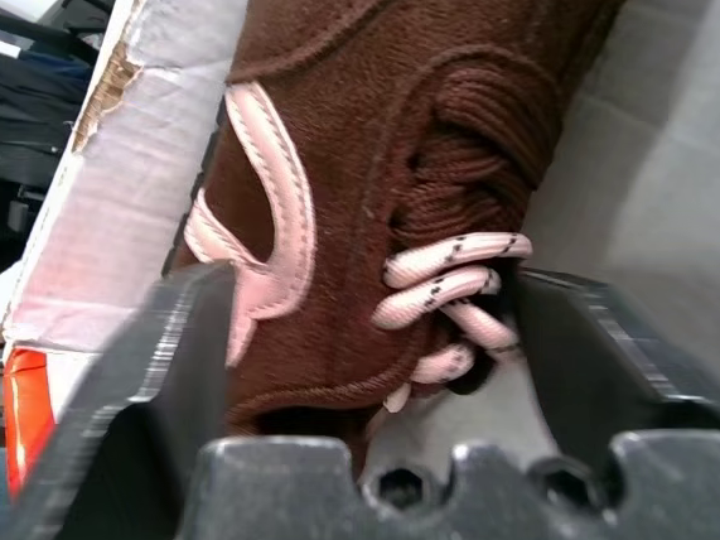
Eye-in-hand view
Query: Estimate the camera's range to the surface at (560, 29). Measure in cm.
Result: 8.9 cm
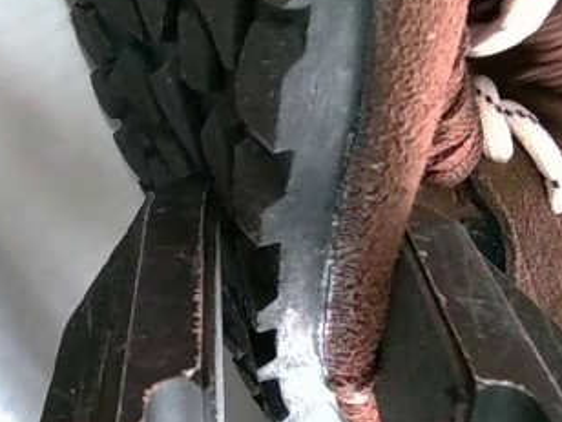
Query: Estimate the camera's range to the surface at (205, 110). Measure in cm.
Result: 8.6 cm
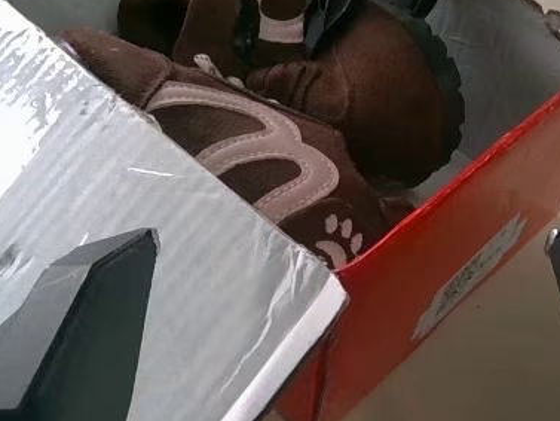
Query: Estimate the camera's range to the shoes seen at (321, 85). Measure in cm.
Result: 21.4 cm
